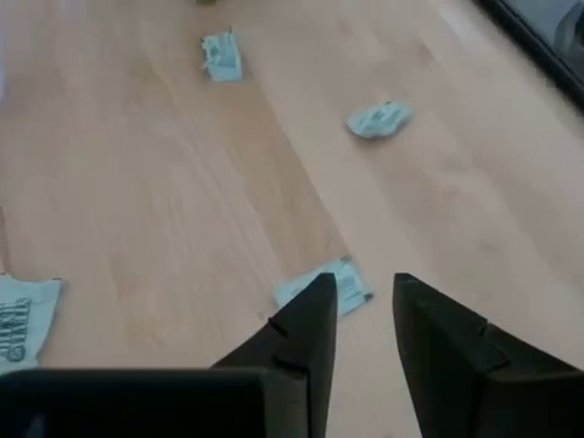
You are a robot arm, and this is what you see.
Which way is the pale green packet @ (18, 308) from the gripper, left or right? Left!
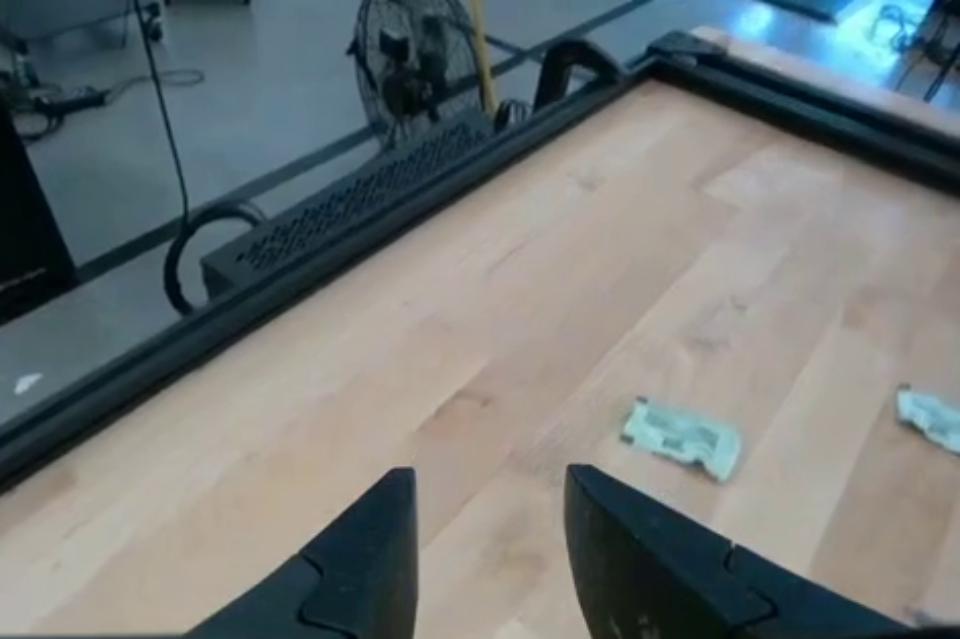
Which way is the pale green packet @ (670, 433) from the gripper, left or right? Right!
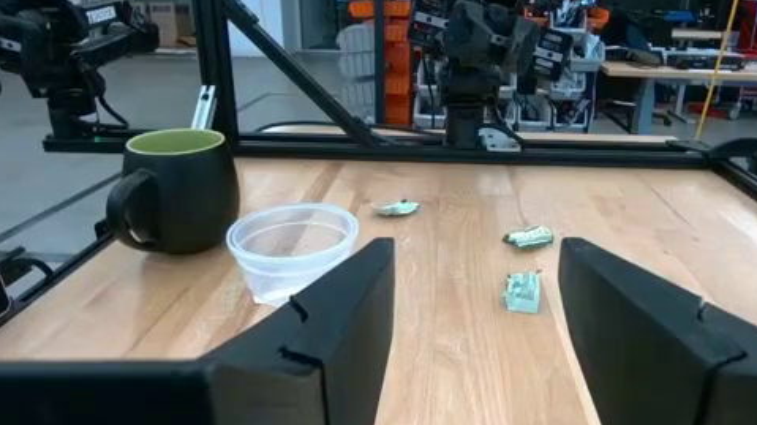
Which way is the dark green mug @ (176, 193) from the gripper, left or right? Left!
